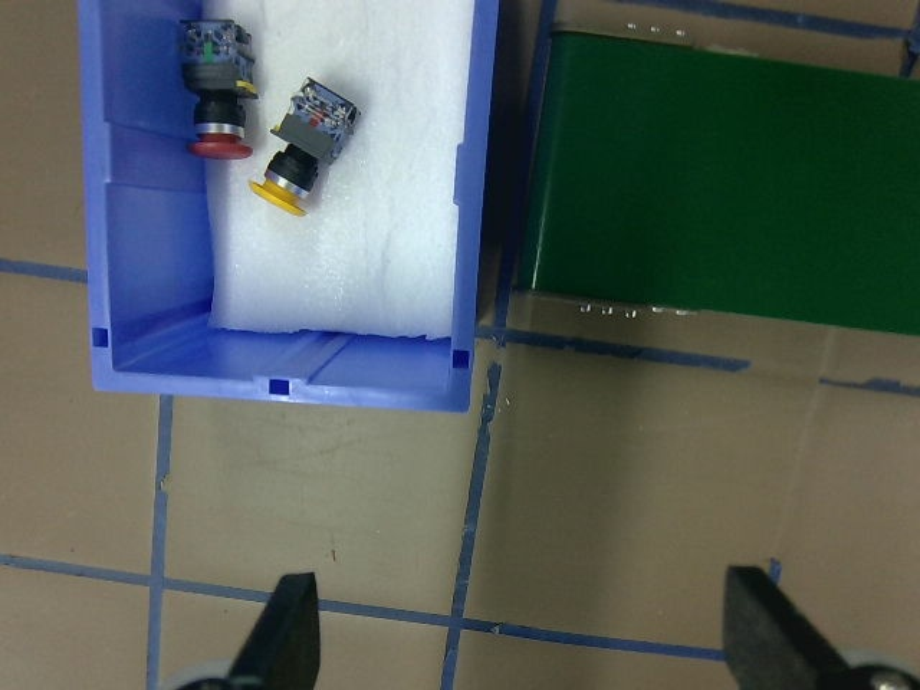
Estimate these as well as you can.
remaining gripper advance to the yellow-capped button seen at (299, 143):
10.3 inches
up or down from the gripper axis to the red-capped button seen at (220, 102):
up
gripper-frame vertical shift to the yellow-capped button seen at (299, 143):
up: 6.0 inches
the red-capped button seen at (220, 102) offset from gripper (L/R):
left: 6.4 inches
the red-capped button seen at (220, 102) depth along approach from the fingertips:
10.4 inches
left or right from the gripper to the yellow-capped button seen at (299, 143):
left
